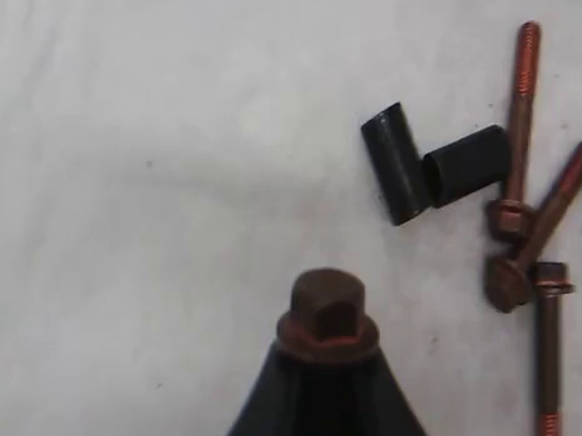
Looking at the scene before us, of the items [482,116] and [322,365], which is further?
[482,116]

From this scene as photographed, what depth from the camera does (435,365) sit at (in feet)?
0.724

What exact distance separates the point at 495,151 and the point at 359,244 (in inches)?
2.32

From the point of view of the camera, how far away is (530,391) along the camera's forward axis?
0.226m

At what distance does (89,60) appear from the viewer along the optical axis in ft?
0.671

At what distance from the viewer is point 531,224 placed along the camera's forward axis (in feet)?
0.737

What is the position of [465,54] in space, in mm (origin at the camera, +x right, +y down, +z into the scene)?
(67, -63, 233)

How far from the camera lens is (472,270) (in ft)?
0.746

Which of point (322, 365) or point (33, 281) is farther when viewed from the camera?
point (33, 281)

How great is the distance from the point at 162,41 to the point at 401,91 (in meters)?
0.087

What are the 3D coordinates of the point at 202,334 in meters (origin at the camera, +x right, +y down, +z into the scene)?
(-0.029, 0.038, 0.206)

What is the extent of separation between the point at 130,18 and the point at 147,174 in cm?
5.3

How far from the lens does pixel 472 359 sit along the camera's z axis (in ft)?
0.734

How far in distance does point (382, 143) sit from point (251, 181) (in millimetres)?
47

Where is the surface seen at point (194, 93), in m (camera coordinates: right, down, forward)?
(-0.033, -0.042, 0.210)

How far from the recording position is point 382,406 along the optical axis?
94 mm

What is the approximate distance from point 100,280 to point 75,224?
0.020 m

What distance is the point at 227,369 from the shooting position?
0.677 ft

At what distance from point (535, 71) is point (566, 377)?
0.117 m

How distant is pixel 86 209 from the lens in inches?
7.93
